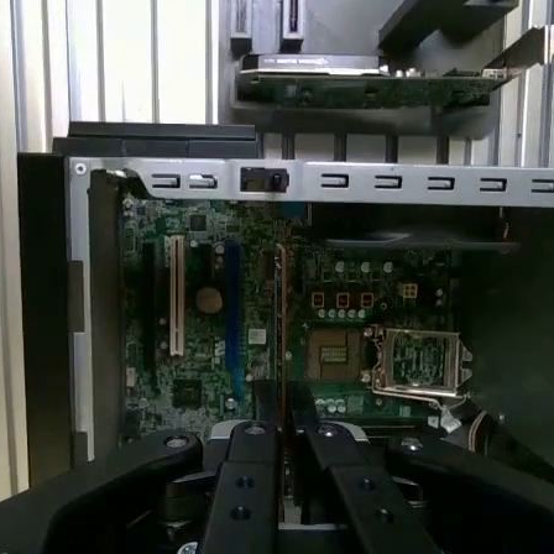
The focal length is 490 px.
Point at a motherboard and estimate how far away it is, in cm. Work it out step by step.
Position in the image: (242, 297)
Endpoints: (125, 317), (454, 312)
Size in the image = √((454 − 125)² + (317 − 312)²) = 329 px
Physical size ≈ 24.8 cm
Depth = focal length × physical size ÷ size in the image = 490 × 24.8 ÷ 329 = 36.9 cm
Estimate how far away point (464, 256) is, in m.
0.367
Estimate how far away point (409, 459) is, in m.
0.103
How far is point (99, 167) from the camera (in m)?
0.202
